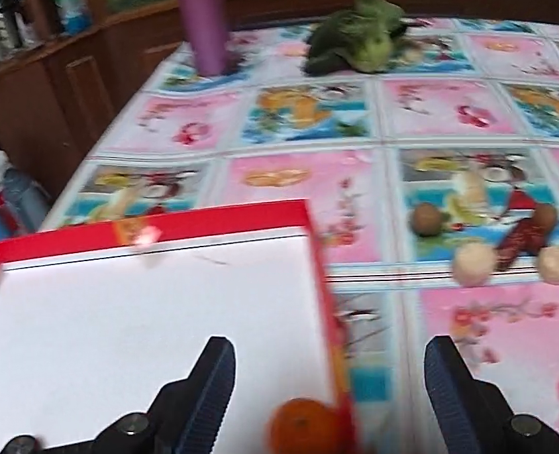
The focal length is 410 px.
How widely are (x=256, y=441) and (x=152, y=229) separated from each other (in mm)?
150

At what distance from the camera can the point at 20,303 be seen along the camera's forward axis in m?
0.256

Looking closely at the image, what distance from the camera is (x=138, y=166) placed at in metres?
0.380

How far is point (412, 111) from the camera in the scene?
1.252 ft

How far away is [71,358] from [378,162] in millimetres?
271

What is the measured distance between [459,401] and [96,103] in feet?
5.202

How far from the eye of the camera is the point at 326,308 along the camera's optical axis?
0.205 metres

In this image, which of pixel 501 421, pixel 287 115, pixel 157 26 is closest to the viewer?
pixel 501 421

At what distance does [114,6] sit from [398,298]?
1486 millimetres

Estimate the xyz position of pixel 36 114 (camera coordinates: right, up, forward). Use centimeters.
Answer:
(-93.1, 42.8, 130.9)

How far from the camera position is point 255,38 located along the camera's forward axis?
619mm

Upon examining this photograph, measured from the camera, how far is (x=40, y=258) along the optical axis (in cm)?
27.9

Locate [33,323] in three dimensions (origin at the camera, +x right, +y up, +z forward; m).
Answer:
(-0.174, -0.064, 0.241)

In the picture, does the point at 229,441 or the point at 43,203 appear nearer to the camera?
the point at 229,441

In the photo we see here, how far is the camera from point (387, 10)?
434 millimetres

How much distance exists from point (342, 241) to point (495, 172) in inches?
5.74

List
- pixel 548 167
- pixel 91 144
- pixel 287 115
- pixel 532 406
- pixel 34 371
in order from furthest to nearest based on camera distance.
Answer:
pixel 91 144
pixel 287 115
pixel 548 167
pixel 34 371
pixel 532 406

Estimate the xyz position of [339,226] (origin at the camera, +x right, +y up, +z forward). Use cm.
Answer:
(4.2, 0.1, 28.1)

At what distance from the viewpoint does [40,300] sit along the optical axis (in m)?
0.257

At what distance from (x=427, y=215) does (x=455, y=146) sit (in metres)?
0.116

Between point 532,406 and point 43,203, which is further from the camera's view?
point 43,203

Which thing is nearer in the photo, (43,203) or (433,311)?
(433,311)

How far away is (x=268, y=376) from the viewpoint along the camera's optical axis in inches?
7.92
